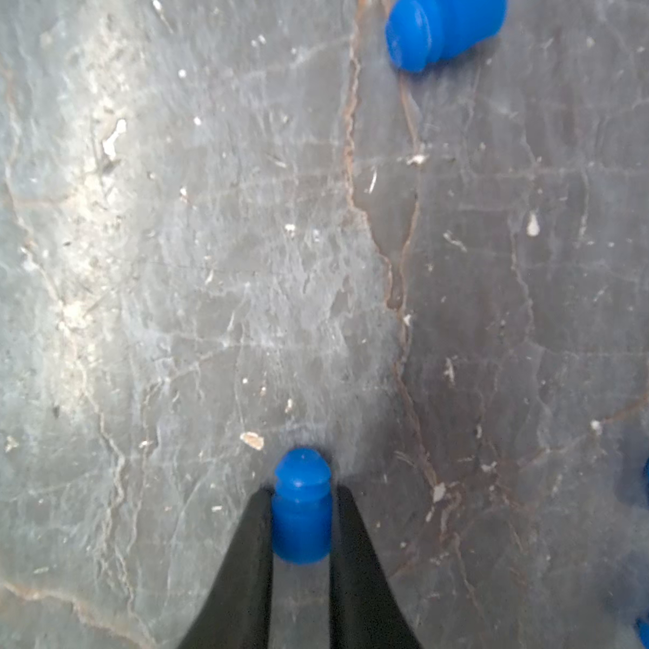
TCP approach distance the bright blue stopper at pixel 429,28:
28 mm
the bright blue stopper at pixel 429,28 left/right of gripper:
right
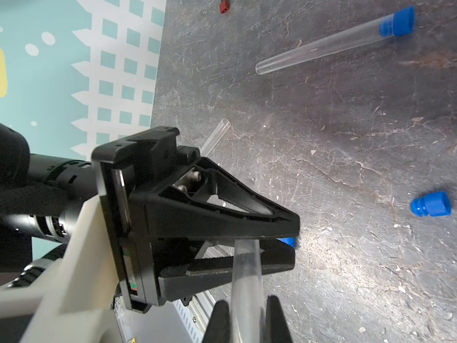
TCP approach distance the blue stopper at pixel 433,205:
76 mm
the plugged tube at pixel 391,26 left/right of gripper:
right
